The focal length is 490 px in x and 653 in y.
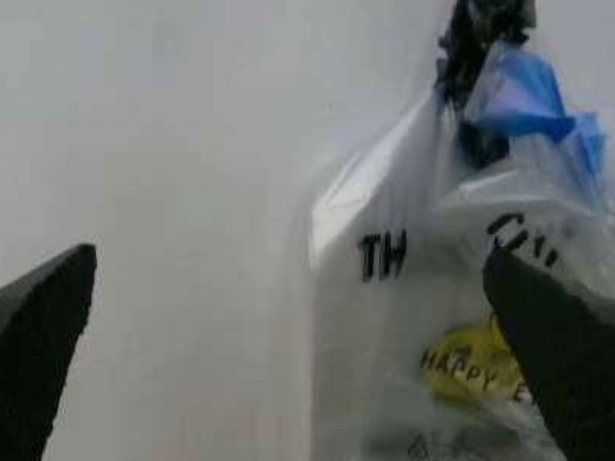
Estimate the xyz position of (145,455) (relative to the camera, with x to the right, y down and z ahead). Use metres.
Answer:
(-0.159, 0.167, 0.466)

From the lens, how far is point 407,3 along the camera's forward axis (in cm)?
47.9

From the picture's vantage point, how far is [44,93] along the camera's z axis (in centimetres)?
42.7

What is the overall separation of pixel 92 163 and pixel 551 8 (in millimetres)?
445

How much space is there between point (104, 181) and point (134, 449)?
19.9 cm

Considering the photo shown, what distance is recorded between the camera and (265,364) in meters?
0.48

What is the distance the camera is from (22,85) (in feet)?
1.39

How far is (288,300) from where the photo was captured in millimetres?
478

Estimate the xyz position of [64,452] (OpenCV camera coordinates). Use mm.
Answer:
(-237, 163, 452)

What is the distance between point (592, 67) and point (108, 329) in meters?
0.50

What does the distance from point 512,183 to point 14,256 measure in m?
0.46

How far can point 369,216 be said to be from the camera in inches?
17.83

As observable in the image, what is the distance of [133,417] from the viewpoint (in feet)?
1.51

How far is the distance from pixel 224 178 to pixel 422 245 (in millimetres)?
190

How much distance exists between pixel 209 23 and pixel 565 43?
338mm

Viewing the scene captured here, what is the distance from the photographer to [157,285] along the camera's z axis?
17.96 inches

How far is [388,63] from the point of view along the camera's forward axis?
0.48 m

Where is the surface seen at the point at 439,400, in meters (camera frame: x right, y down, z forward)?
(0.125, 0.122, 0.482)
